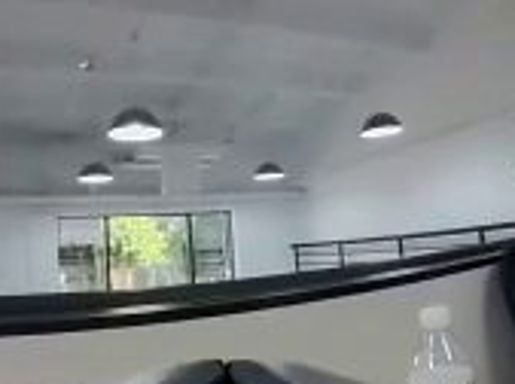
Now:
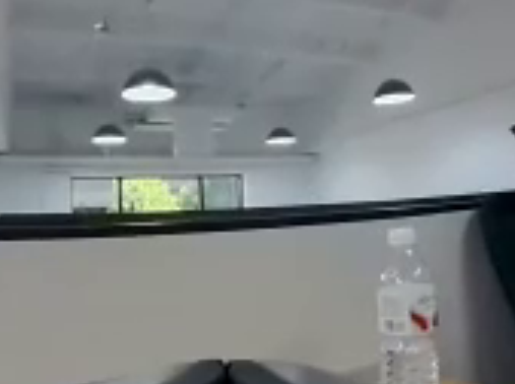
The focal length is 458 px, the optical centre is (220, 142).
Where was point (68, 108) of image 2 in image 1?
[53, 147]
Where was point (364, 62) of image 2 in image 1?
[351, 96]
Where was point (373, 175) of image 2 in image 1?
[364, 209]
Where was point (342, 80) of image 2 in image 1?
[330, 114]
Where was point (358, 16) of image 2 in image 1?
[344, 50]
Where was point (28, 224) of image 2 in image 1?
[14, 312]
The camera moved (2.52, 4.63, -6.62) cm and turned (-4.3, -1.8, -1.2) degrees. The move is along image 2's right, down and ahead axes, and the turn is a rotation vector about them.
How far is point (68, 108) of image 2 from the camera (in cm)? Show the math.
In image 1: (53, 147)
Lens distortion: too large to triangulate
Depth by eye ≈ 575.7 cm
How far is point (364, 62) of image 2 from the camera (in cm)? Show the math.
In image 1: (351, 96)
Lens distortion: small
Without the rotation = (351, 96) rotated by (4.3, 1.8, 1.2) degrees = (369, 63)
Parallax in x = 369 − 364 = 5 px, too small to triangulate
Depth by eye ≈ 623.6 cm
